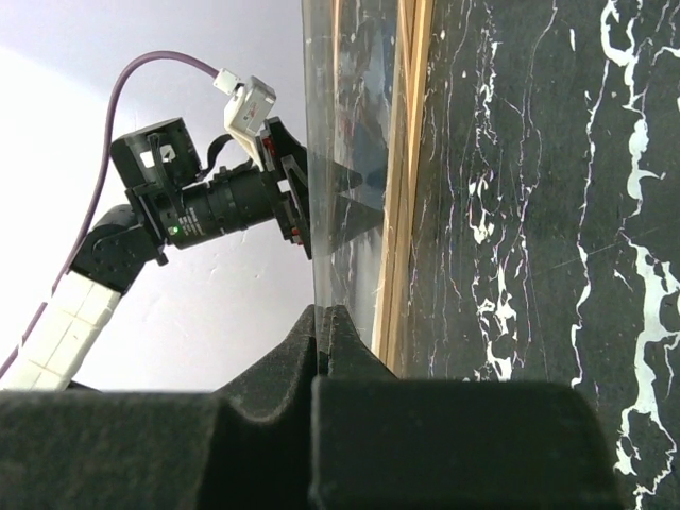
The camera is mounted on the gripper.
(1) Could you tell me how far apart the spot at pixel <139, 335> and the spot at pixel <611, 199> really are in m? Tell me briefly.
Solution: Straight line: 0.860 m.
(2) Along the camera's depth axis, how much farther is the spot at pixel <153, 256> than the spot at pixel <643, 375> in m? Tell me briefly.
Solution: Around 0.275 m deeper.
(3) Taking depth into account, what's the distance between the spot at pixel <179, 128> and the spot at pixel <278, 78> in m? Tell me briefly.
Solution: Looks like 0.449 m.
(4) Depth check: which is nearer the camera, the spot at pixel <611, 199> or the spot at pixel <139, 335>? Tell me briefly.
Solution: The spot at pixel <611, 199>, by the look of it.
